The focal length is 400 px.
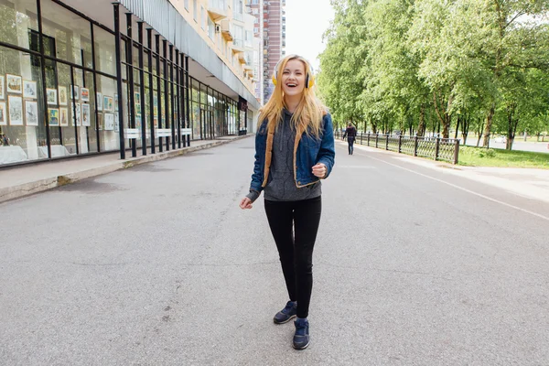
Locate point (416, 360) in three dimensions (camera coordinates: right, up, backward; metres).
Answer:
(0.91, -1.13, -2.52)

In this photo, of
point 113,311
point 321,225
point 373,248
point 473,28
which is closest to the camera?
point 113,311

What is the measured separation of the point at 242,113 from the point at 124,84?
140 feet

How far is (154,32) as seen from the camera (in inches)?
684

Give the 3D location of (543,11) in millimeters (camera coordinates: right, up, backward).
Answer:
(14358, 9172, -21172)

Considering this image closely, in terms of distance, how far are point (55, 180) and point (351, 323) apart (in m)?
8.18

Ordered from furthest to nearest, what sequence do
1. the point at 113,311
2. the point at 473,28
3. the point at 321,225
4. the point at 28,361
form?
the point at 473,28 → the point at 321,225 → the point at 113,311 → the point at 28,361

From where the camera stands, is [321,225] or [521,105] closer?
[321,225]

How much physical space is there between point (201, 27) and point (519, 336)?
30119 mm

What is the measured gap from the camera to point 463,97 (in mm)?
21250

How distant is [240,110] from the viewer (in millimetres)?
52219

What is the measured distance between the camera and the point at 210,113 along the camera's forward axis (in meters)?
36.2

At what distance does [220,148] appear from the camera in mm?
24562

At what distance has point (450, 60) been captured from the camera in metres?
20.0

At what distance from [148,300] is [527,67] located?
82.5ft

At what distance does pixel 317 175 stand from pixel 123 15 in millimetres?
14827

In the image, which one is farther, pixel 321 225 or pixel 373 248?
pixel 321 225

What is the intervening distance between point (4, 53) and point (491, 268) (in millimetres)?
12560

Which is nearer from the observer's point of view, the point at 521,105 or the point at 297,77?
the point at 297,77

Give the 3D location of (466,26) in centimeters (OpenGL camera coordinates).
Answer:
(986, 807, -2036)

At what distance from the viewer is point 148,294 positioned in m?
3.44

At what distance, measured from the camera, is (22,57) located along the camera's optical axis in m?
11.5

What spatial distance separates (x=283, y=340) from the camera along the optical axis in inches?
109
